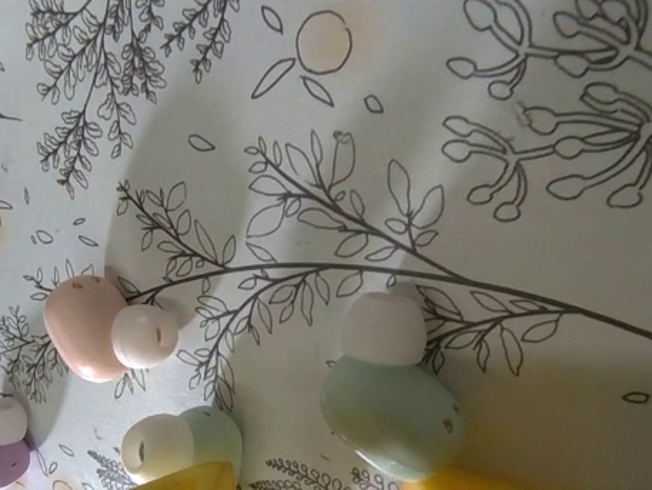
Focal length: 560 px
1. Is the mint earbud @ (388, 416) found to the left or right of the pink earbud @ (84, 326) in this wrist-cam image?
right
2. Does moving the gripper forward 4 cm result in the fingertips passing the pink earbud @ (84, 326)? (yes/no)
yes
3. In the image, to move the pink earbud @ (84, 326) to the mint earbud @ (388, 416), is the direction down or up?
down
